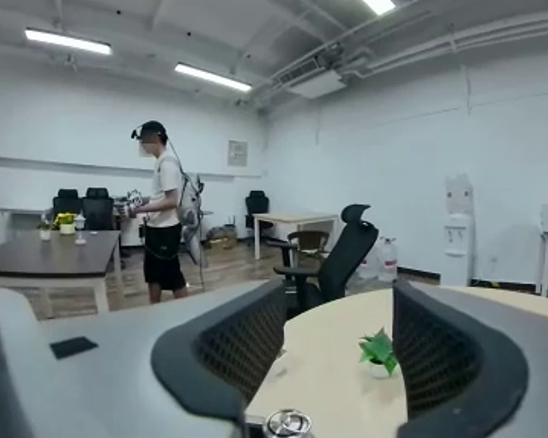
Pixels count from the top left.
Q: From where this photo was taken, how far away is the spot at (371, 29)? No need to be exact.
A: about 215 cm
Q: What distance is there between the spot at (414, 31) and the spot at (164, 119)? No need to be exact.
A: about 438 cm
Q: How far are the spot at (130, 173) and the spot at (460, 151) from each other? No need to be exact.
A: about 510 cm
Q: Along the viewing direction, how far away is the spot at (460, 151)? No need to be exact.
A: about 192 cm
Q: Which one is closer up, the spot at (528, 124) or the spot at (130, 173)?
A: the spot at (528, 124)
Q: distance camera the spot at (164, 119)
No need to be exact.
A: about 401 cm
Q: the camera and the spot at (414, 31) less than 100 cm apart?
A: no
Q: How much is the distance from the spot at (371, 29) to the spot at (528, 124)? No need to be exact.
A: about 227 cm
